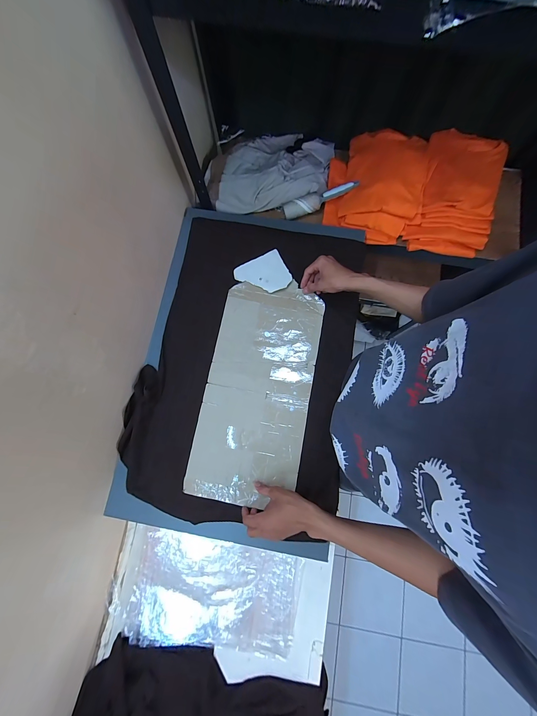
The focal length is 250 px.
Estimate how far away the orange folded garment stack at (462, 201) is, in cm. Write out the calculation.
Edges: (470, 135), (441, 254)
Physical size ~ 34.1 cm
Size in the image = sqrt((470 - 441)**2 + (254 - 135)**2) = 122 px
Distance from the camera = focal length * physical size / size in the image = 250 * 34.1 / 122 = 69.9 cm
